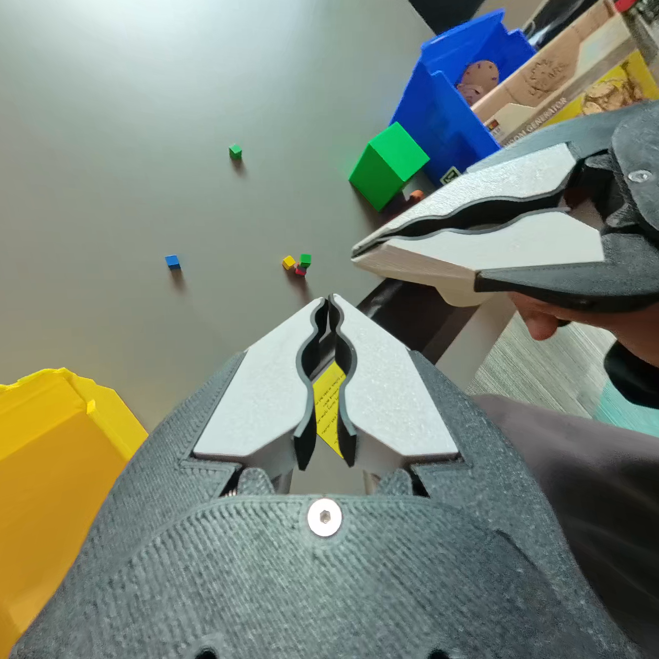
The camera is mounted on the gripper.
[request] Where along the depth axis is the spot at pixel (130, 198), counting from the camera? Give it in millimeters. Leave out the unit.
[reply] 279
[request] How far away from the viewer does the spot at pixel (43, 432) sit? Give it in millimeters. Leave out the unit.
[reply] 220
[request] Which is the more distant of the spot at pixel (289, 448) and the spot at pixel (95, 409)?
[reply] spot at pixel (95, 409)
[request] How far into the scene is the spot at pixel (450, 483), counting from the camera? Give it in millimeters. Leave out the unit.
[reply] 60
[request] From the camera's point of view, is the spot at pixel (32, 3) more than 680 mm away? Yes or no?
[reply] no
